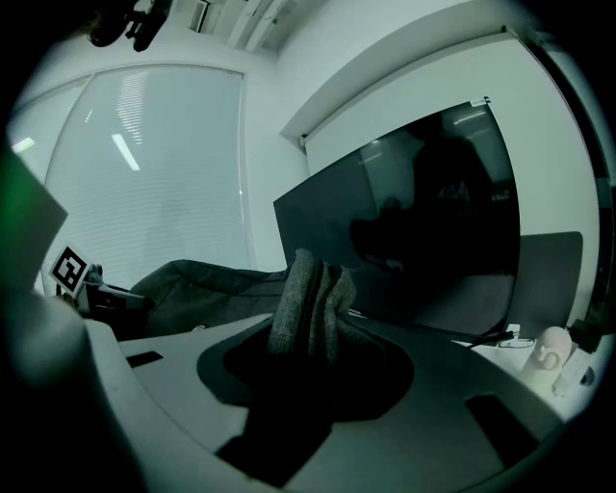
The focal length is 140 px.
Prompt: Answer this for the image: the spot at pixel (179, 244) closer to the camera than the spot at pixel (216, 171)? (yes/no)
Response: yes

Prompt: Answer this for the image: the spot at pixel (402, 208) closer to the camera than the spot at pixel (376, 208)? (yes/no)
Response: yes

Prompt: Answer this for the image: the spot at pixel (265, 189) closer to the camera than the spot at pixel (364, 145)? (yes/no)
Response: no

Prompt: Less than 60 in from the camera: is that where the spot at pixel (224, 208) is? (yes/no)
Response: yes

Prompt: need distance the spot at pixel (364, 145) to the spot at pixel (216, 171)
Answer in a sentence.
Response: The real-world distance between the spot at pixel (364, 145) and the spot at pixel (216, 171) is approximately 28 in.

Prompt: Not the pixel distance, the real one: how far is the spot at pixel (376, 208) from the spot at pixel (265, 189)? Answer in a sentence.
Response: The actual distance between the spot at pixel (376, 208) and the spot at pixel (265, 189) is close to 25 in.

